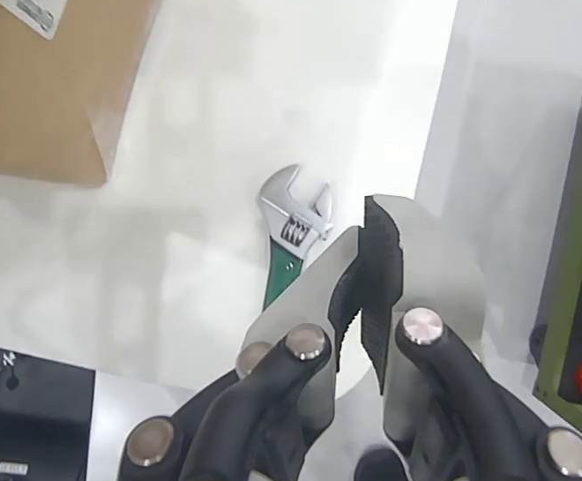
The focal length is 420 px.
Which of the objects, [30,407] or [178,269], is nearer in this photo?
[178,269]

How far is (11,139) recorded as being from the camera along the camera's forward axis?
0.172 m

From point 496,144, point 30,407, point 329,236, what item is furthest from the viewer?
point 496,144

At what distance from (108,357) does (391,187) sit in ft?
0.610

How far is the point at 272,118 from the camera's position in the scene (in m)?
0.244

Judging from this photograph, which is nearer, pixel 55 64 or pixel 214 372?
pixel 55 64

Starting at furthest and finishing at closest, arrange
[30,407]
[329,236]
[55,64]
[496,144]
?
[496,144] → [30,407] → [329,236] → [55,64]

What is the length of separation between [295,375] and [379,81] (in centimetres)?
19.8

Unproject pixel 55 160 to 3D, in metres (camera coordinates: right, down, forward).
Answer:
(-0.104, -0.035, 0.203)

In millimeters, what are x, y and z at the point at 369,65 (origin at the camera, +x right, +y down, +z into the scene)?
(42, -99, 236)

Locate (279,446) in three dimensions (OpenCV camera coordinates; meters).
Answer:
(-0.003, 0.039, 0.082)

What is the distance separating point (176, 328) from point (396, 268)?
18.1cm

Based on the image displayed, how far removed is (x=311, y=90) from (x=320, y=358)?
7.47 inches

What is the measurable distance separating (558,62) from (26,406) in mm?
1120

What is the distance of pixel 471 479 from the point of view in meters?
0.061

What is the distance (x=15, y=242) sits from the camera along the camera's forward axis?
0.864 ft

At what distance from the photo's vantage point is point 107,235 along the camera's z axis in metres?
0.258

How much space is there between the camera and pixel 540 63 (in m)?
0.790

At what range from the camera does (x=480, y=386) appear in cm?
7.2

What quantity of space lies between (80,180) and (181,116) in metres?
0.062

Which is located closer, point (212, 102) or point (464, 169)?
point (212, 102)

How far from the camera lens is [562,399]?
63.9 cm

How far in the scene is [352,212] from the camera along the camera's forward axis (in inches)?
9.42
